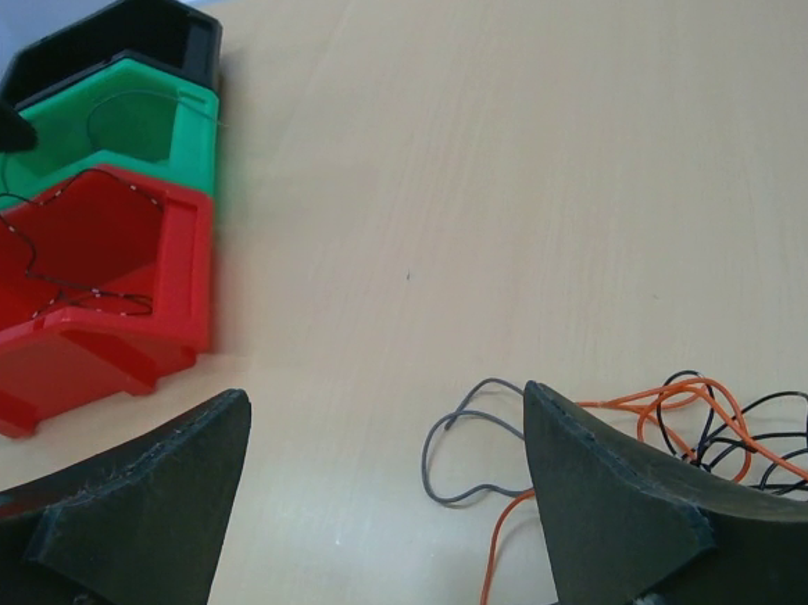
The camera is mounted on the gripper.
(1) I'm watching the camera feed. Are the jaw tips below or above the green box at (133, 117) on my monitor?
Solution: Below
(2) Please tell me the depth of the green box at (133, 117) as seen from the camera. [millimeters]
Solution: 418 mm
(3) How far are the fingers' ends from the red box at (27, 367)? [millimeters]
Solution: 234 mm
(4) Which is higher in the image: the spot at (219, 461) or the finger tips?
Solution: The finger tips
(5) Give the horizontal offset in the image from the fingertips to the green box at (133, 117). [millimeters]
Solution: Left: 201 mm
